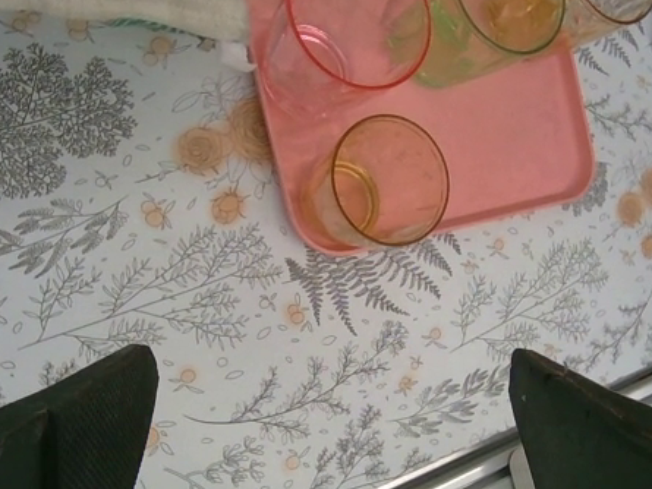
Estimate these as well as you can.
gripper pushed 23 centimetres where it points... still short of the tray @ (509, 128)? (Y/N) Y.
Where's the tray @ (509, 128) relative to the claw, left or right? Right.
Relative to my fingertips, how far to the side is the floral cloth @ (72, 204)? Left by 14.9 centimetres.
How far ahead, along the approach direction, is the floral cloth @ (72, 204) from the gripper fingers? 16.5 centimetres.
